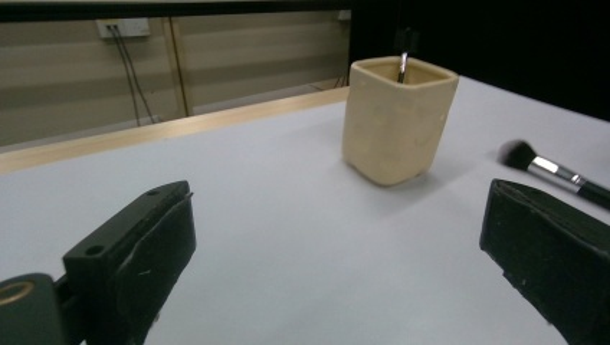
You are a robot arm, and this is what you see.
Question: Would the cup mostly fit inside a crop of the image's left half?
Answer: no

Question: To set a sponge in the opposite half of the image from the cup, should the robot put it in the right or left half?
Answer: left

